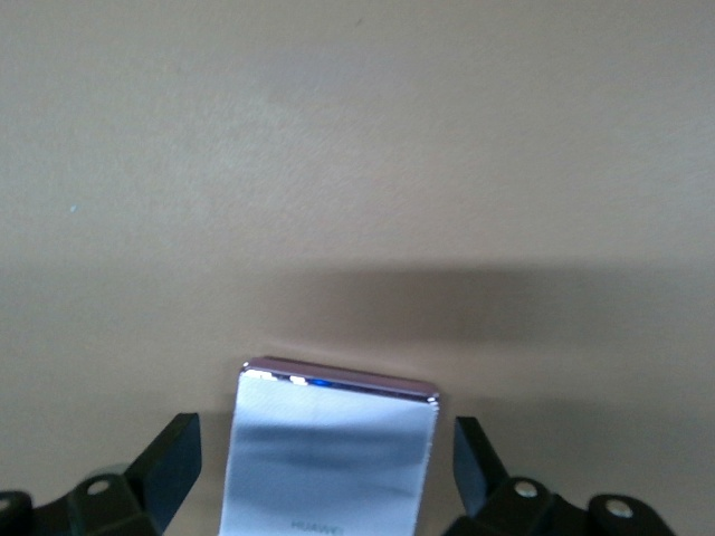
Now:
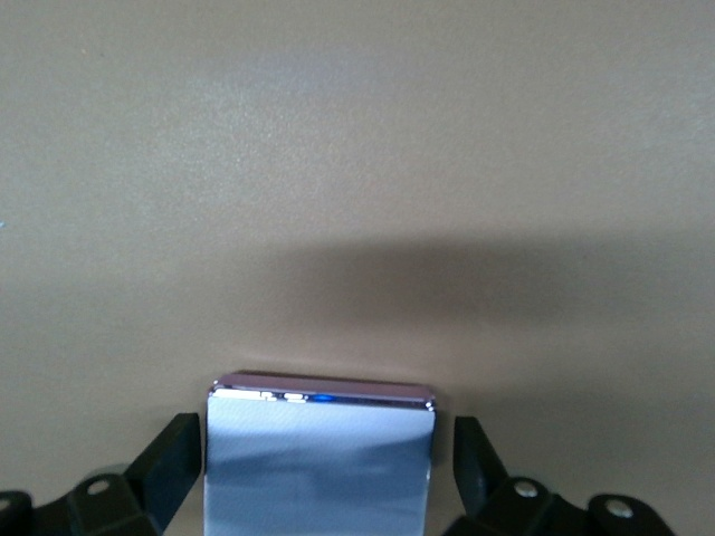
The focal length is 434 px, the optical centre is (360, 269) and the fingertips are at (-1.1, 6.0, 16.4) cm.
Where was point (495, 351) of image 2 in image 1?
[495, 360]
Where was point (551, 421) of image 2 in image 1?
[542, 426]
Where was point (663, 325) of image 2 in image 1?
[647, 351]
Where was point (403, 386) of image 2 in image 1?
[410, 382]
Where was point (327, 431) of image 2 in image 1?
[340, 416]
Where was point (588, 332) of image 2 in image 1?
[581, 351]
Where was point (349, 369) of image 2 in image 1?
[363, 364]
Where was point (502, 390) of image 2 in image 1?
[498, 395]
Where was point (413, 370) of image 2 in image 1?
[420, 371]
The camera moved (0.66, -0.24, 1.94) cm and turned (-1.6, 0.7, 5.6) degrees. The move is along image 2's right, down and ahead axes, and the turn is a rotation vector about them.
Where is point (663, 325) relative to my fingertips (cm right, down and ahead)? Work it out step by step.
Match in image 1: (647, 351)
Lens distortion: small
With the camera's turn undone = (647, 351) rotated by (1.6, -0.7, -5.6) degrees = (644, 310)
Shift in x = 644 - 663 = -19 px
Pixels from centre = 644 - 360 = 284 px
Depth = (focal length × move right - pixels from centre × move ahead) / shift = (434 × 0.66 - 284 × 1.94) / (-19) = (286.44 - 550.96) / (-19) = -264.52 / (-19) = 13.9 cm
Right of the camera = (x - centre x) × depth / focal length = (663 - 360) × 13.9 / 434 = 9.7 cm
Down from the camera = (y - centre y) × depth / focal length = (325 - 269) × 13.9 / 434 = 1.8 cm
Offset = (right, down, depth) - fingertips = (9.7, 1.8, 13.9) - (-1.1, 6.0, 16.4) = (10.8, -4.2, -2.5) cm
Between the fingers? no
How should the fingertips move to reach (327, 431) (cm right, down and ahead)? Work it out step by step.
Match in image 1: (340, 416)
Lens distortion: small
With the camera's turn undone = (340, 416) rotated by (1.6, -0.7, -5.6) degrees = (349, 404)
Shift in y = 404 - 431 = -27 px
Pixels from centre = 404 - 269 = 135 px
Depth = (focal length × move down - pixels from centre × move ahead) / shift = (434 × (-0.24) - 135 × 1.94) / (-27) = (-104.16 - 261.9) / (-27) = -366.06 / (-27) = 13.6 cm
Right of the camera = (x - centre x) × depth / focal length = (327 - 360) × 13.6 / 434 = -1.0 cm
Down from the camera = (y - centre y) × depth / focal length = (431 - 269) × 13.6 / 434 = 5.1 cm
Offset = (right, down, depth) - fingertips = (-1.0, 5.1, 13.6) - (-1.1, 6.0, 16.4) = (0.1, -0.9, -2.8) cm
Between the fingers? maybe
